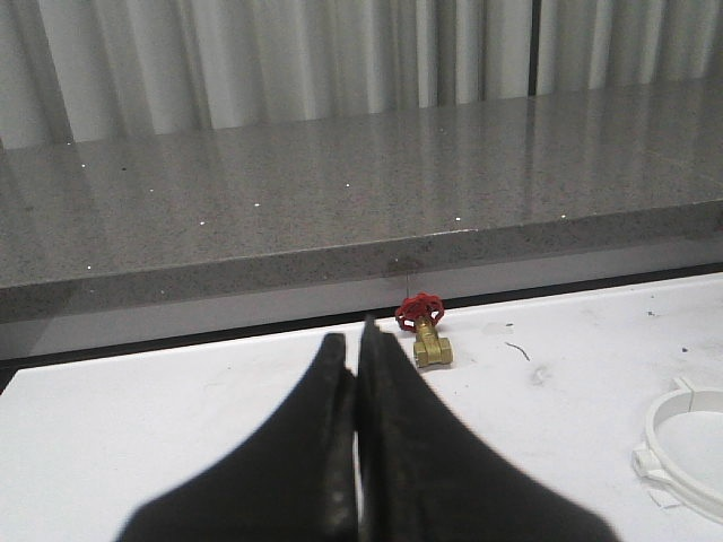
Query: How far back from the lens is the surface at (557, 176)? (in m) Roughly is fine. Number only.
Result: 0.72
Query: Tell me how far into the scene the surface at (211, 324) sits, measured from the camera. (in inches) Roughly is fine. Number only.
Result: 24
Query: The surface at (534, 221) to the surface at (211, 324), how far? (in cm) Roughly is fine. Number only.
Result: 37
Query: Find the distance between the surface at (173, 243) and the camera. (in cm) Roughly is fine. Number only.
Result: 62
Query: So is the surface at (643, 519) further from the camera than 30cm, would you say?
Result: Yes
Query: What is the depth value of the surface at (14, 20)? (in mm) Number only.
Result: 1023
